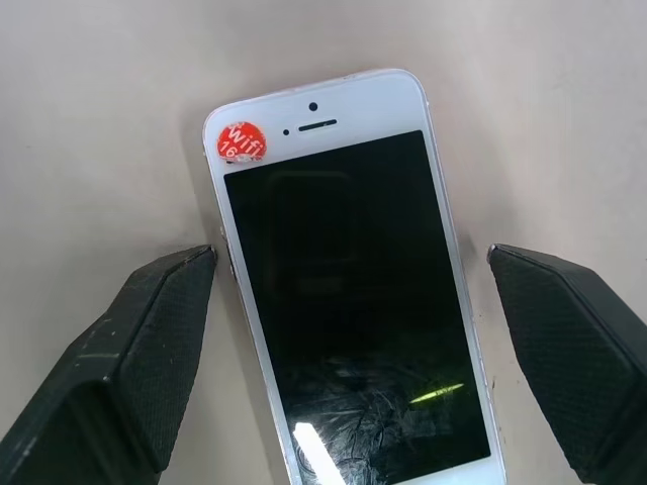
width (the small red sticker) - 1.1 centimeters
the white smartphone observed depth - 9.9 centimeters
